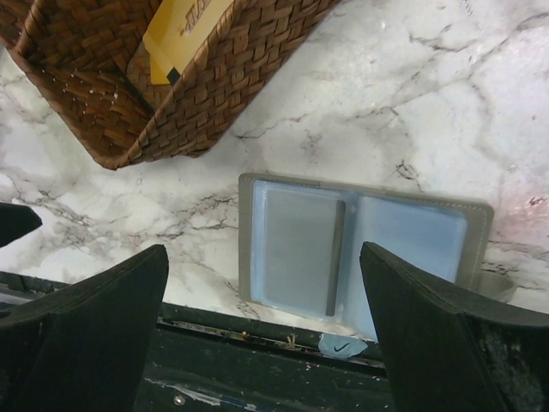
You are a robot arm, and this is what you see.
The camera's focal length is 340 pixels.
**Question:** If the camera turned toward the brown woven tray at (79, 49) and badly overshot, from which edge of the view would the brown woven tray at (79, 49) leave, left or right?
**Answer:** Right.

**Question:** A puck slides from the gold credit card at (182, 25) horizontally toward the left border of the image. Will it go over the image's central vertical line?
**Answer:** No.

